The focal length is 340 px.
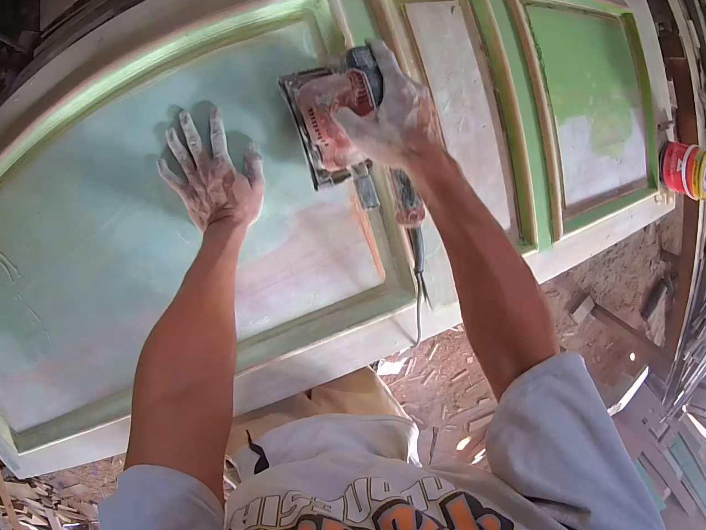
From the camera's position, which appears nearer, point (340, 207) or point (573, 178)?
point (340, 207)

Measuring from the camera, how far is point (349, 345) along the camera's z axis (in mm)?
618

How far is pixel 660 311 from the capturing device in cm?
219.8

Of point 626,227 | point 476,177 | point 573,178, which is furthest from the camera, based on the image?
point 626,227

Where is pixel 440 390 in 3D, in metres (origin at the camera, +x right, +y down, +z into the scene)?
(0.488, 0.705, 1.797)

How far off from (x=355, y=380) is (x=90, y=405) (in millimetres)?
617

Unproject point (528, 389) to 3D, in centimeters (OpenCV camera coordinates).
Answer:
(16.6, 11.7, 27.9)

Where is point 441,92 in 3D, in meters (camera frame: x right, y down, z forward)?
(0.144, -0.297, 0.517)

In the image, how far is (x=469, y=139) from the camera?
55.4 centimetres

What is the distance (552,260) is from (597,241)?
0.564 feet

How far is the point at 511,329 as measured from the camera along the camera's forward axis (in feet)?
1.028

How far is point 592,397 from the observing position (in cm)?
23.1

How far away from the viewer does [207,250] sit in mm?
412

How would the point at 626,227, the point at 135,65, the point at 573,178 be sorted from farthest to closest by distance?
the point at 626,227
the point at 573,178
the point at 135,65

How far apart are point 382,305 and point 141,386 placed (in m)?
0.436

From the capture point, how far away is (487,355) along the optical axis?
0.334m

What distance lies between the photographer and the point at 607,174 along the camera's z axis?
2.177ft

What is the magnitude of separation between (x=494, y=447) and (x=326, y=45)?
0.571 meters

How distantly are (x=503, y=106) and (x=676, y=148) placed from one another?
653 millimetres

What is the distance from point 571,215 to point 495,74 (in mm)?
366

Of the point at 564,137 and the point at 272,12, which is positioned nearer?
the point at 272,12

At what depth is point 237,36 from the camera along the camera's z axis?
1.363ft

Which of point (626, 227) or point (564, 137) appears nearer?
point (564, 137)
